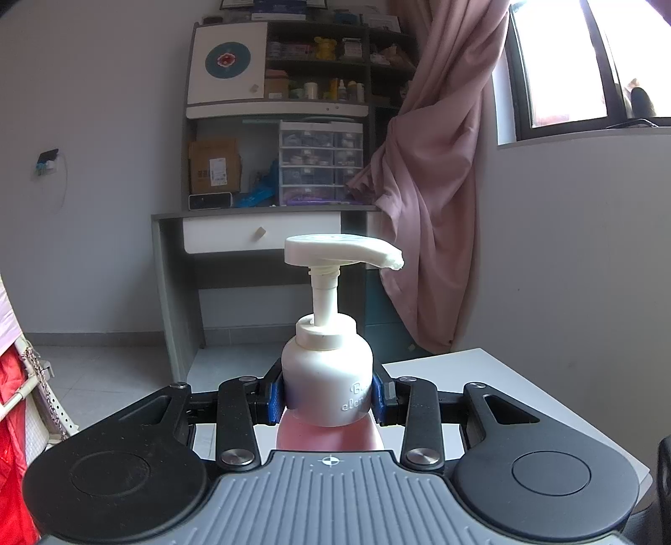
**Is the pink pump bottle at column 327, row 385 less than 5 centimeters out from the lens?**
no

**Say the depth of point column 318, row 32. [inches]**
53.7 inches

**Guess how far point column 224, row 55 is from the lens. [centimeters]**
130.2 centimeters

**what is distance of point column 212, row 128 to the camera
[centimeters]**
158.9 centimeters

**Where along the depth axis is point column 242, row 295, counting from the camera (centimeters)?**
187.4 centimeters

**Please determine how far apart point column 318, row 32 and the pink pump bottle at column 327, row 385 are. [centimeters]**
190.4 centimeters

